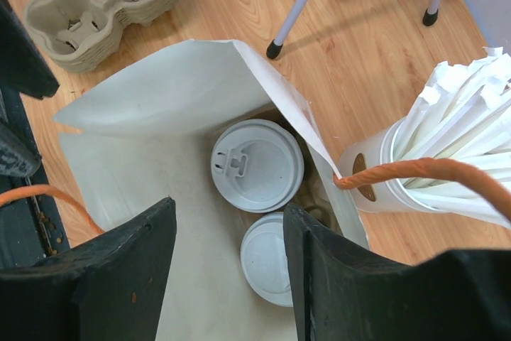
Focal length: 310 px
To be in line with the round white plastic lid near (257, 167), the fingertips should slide 2.1 centimetres to the right.
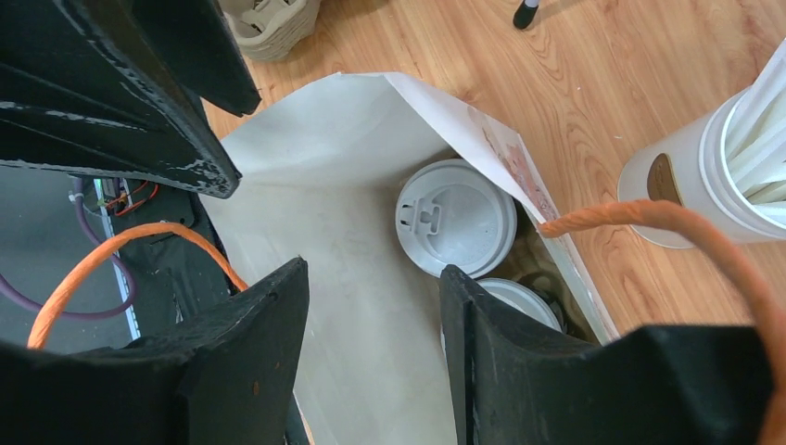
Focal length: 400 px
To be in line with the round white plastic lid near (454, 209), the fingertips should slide 4.9 centimetres to the right.
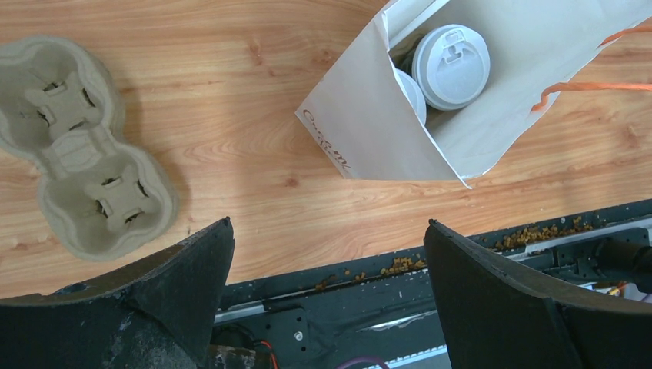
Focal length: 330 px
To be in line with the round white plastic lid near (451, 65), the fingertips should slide 12.9 centimetres to the right.
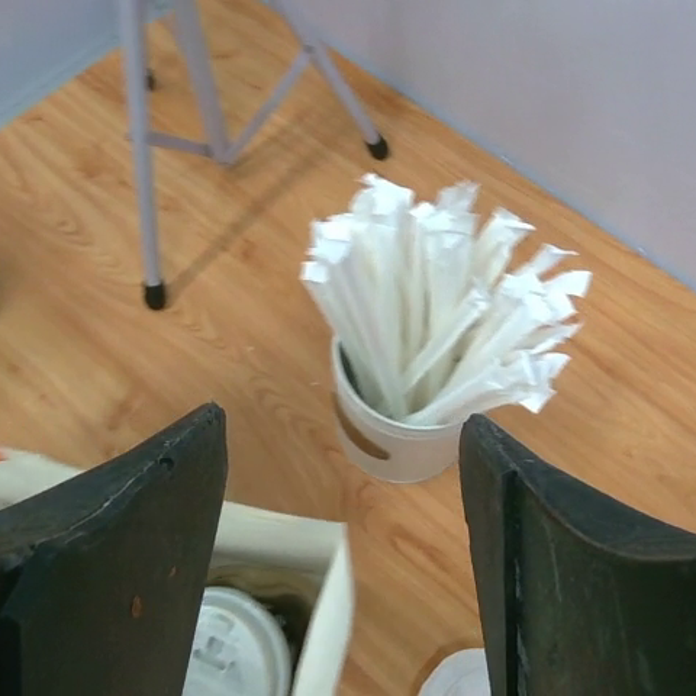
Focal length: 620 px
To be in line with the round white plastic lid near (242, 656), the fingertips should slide 6.0 centimetres to the left.
